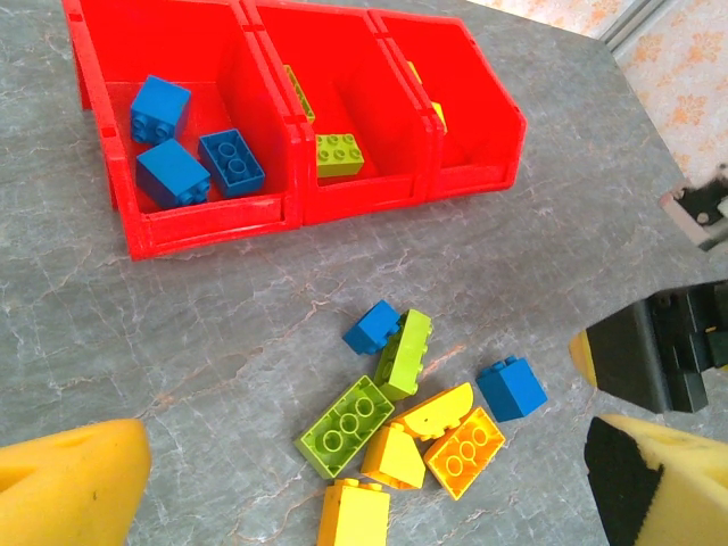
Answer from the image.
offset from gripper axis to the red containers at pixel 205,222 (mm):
left 105 / down 25
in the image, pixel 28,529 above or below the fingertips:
below
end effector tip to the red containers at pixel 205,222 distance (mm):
234
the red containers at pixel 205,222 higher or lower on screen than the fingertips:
higher
